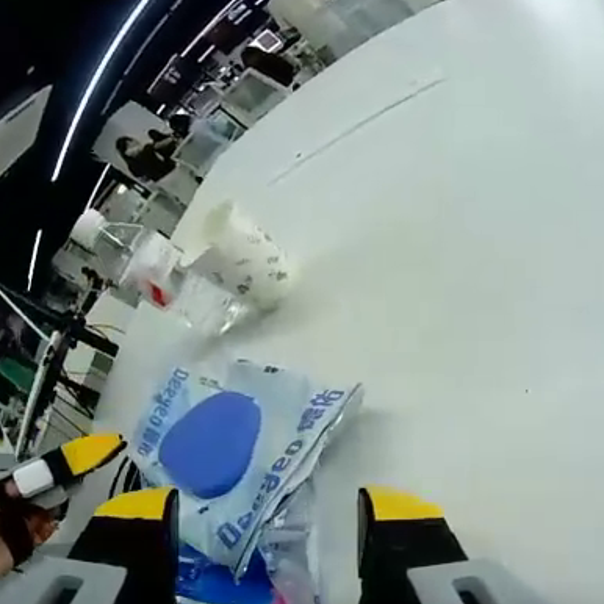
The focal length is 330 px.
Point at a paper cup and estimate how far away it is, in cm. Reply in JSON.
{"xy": [241, 258], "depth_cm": 23.1}
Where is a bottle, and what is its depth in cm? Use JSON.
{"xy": [135, 257], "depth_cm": 25.9}
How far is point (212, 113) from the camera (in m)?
2.640
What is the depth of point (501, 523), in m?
0.084
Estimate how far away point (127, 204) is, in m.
4.353
